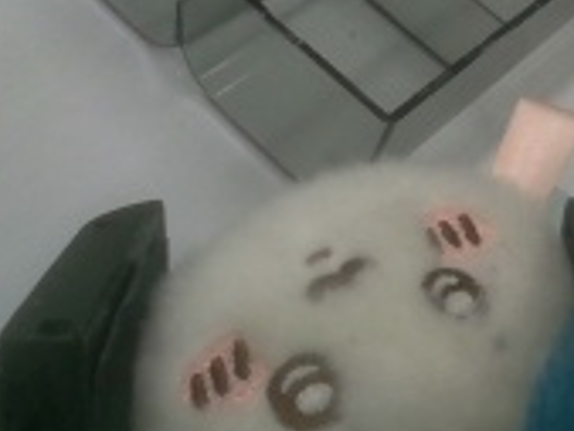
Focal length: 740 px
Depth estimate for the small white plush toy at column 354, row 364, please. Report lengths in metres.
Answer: ~0.076 m
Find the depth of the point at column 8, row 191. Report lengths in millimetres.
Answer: ~171 mm
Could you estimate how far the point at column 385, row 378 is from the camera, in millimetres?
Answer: ~75 mm
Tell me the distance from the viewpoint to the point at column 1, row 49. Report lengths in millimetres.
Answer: ~190 mm
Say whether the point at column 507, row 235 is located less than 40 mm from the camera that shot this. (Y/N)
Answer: N
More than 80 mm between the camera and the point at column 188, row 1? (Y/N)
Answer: Y
